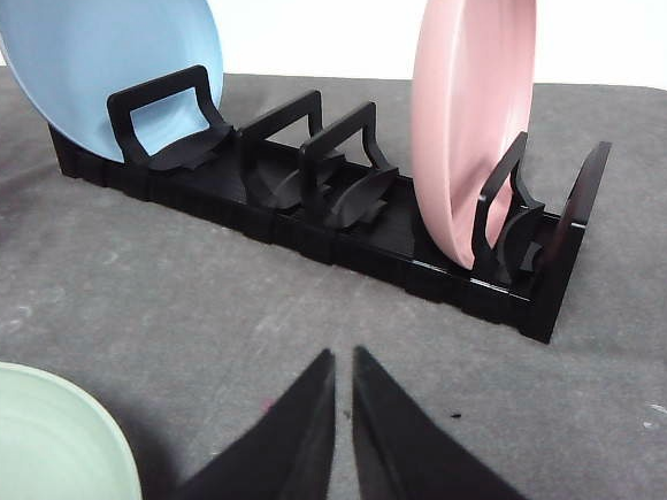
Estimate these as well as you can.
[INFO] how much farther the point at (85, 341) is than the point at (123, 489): 86 mm.
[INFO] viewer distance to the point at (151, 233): 375 mm.
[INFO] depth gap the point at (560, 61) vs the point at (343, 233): 292 mm.
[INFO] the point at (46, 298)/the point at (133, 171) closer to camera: The point at (46, 298).
